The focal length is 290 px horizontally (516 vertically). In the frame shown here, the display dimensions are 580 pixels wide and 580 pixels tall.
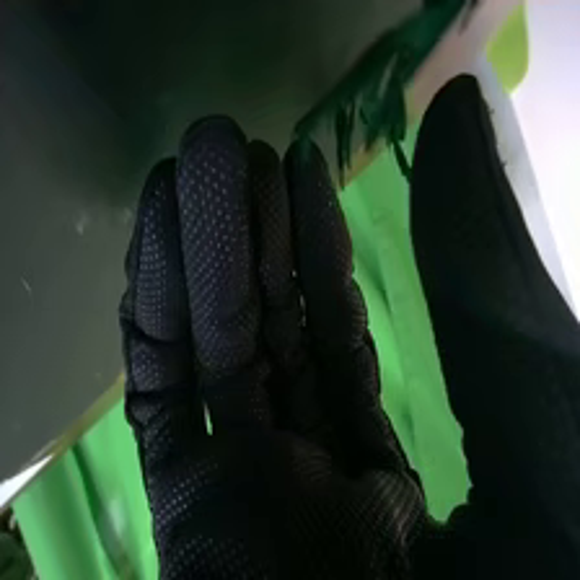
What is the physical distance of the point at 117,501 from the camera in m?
1.250

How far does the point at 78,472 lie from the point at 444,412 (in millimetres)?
1601

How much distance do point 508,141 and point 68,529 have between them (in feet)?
10.907

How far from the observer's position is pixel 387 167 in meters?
1.319

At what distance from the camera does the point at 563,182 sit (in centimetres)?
235.6

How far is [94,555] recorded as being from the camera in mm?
1230

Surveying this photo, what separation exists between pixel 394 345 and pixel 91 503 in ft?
4.482

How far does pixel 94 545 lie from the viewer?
4.043ft

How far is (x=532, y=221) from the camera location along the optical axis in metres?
2.480

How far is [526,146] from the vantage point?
237.3 cm

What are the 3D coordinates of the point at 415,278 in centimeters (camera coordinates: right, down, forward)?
(55.2, -2.4, 131.3)

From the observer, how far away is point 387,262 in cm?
130.2

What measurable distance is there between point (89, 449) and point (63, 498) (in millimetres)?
140

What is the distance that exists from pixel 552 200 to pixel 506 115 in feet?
1.756

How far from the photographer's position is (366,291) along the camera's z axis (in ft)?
4.261

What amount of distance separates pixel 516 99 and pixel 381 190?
1.877 meters

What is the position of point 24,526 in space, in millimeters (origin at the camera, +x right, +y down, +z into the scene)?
(-1095, 549, 1188)

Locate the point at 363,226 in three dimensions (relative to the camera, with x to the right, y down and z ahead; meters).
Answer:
(0.317, -0.154, 1.309)
